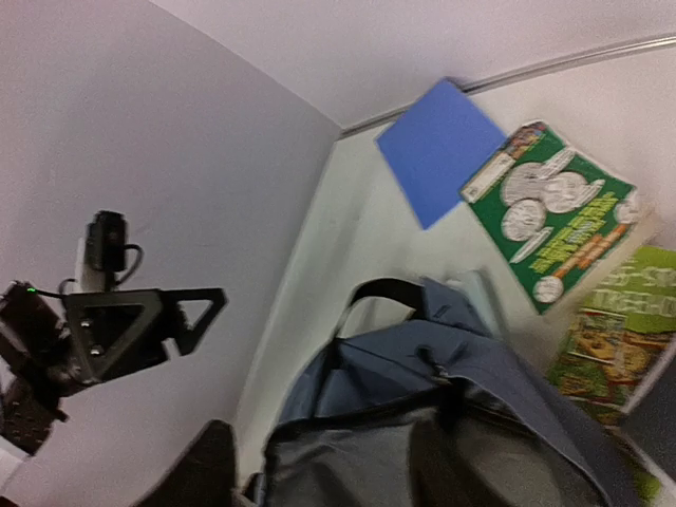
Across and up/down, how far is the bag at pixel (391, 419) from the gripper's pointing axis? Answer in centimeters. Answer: It's 4.3 cm right and 13.5 cm down in the gripper's frame.
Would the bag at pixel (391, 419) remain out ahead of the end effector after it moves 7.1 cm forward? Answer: Yes.
